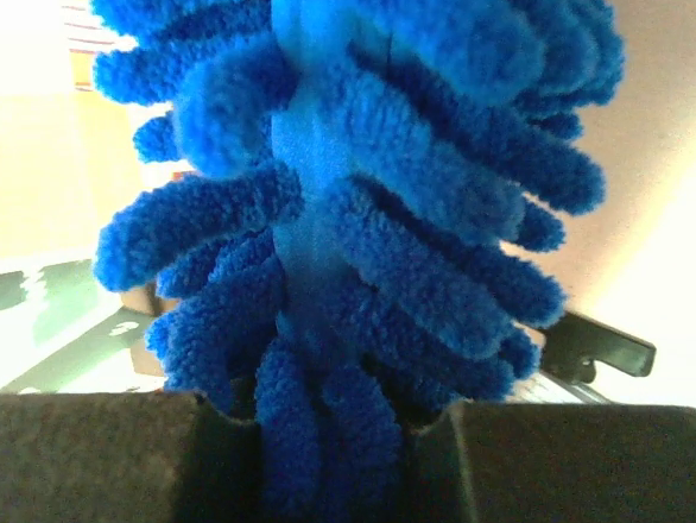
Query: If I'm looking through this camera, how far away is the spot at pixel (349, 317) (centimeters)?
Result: It's about 8.2 cm away.
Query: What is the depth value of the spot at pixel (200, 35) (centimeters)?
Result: Somewhere near 8.1 cm.
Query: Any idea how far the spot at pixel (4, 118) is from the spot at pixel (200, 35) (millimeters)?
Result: I get 303 mm.
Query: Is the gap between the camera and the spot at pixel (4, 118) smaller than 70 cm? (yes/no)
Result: Yes
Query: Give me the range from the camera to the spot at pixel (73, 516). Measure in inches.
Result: About 1.1 in.
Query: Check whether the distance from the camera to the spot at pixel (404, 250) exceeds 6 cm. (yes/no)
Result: Yes
